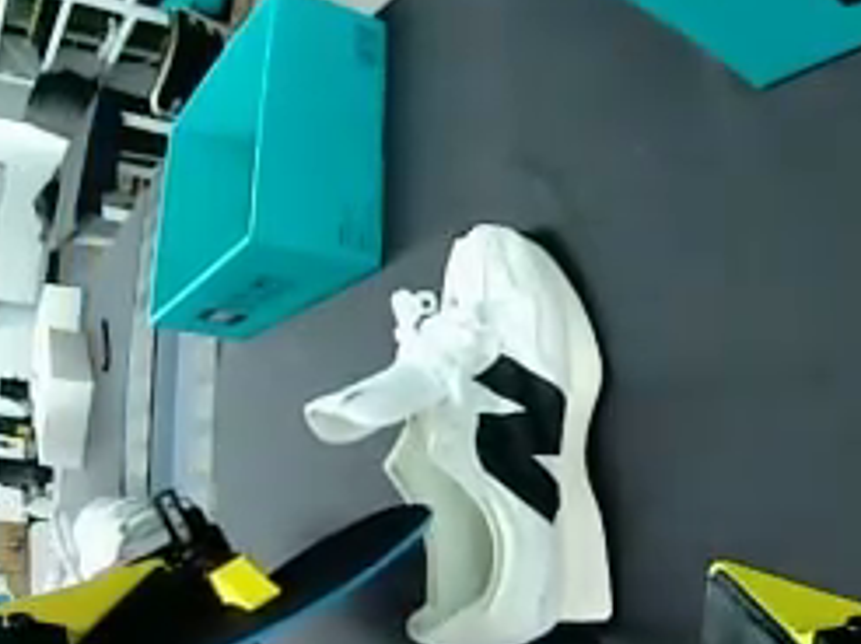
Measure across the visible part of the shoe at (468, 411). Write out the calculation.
Real size ~ 23.9 cm
Edge pixels: (412, 295), (569, 620)
Apparent size = sqrt((569 - 412)**2 + (620 - 295)**2) = 361 px
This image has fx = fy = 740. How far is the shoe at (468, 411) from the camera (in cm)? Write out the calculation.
Depth = focal length * real size / apparent size = 740 * 23.9 / 361 = 49.0 cm
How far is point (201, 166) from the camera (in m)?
1.000
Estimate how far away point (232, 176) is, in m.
1.025
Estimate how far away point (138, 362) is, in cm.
154.8
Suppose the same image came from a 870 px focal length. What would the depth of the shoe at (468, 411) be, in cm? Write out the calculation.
Depth = focal length * real size / apparent size = 870 * 23.9 / 361 = 57.6 cm
